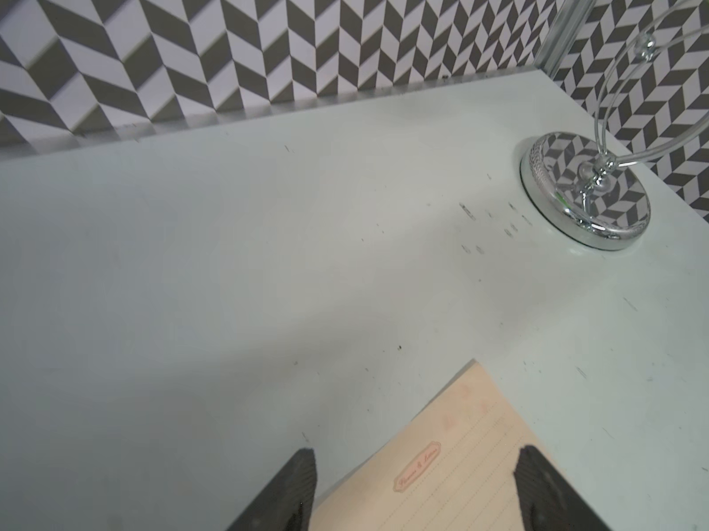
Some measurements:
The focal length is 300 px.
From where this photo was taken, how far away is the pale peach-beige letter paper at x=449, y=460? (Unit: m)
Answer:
approx. 0.169 m
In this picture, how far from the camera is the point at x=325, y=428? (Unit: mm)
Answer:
approx. 171 mm
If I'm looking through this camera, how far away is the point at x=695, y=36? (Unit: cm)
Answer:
approx. 35.1 cm
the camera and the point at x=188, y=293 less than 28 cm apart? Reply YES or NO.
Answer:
YES
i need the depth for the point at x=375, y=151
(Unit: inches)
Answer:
approx. 12.0 in
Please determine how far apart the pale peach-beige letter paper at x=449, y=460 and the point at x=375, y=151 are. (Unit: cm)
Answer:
approx. 25.8 cm
